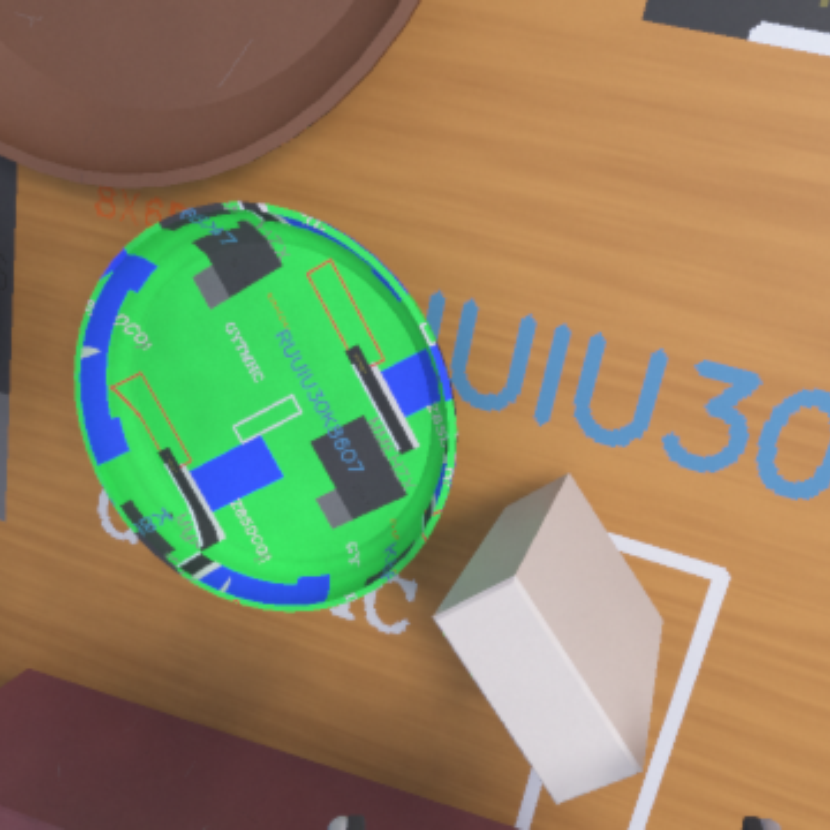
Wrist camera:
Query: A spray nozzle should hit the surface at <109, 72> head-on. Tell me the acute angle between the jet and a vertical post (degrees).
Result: 0
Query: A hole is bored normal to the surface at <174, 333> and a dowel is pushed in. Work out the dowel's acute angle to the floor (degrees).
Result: 90
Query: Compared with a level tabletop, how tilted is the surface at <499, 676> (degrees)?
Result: 0
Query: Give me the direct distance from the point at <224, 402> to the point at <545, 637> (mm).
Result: 115
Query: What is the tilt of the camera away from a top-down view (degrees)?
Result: 25
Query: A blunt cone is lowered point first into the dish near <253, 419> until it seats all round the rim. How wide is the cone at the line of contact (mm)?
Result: 101
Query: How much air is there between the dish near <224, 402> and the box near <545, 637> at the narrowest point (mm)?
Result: 13
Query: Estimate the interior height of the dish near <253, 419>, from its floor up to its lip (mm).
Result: 12
